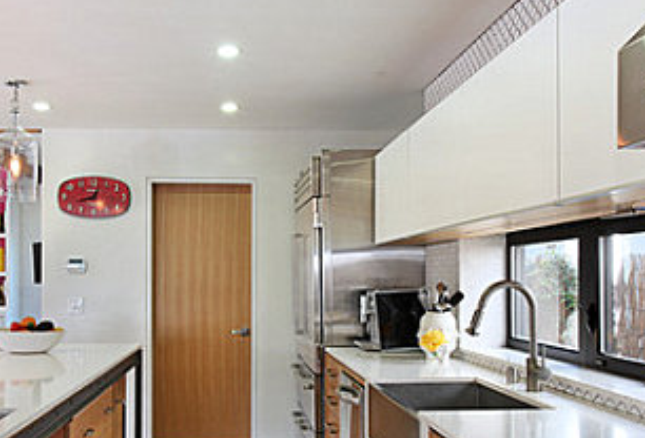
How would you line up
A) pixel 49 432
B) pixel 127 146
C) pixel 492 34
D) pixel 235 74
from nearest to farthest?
pixel 49 432 < pixel 492 34 < pixel 235 74 < pixel 127 146

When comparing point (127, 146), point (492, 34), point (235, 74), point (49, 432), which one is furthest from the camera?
point (127, 146)

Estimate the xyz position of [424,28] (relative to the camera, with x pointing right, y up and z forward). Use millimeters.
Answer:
(481, 905, 3499)

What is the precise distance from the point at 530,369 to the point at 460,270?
50.6 inches

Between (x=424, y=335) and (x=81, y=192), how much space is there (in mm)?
3087

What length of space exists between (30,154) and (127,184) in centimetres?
129

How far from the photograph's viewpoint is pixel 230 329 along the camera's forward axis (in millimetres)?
5628

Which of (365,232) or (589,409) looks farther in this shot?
(365,232)

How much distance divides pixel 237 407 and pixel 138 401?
1.64 metres

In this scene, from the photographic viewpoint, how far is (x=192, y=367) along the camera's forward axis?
5574mm

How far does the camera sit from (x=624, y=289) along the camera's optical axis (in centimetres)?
265

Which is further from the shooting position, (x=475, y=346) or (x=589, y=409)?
(x=475, y=346)

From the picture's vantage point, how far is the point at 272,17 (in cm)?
332

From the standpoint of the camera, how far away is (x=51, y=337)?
3565mm

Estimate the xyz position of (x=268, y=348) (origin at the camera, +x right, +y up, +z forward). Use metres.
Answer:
(-0.43, -1.03, 5.53)

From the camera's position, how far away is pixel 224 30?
11.4 ft

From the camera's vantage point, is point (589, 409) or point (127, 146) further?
point (127, 146)

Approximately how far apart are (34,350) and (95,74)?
166cm

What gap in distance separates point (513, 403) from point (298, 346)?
2.85 metres

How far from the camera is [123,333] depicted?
5425mm

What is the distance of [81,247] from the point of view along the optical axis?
17.8 ft

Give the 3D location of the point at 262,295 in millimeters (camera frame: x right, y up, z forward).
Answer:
(-483, -615, 5564)

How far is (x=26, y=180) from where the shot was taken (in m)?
4.19
